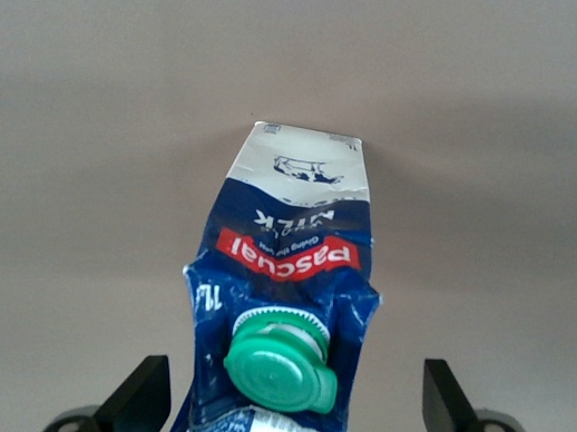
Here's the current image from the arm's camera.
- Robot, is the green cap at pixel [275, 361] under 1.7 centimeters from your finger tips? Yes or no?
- no
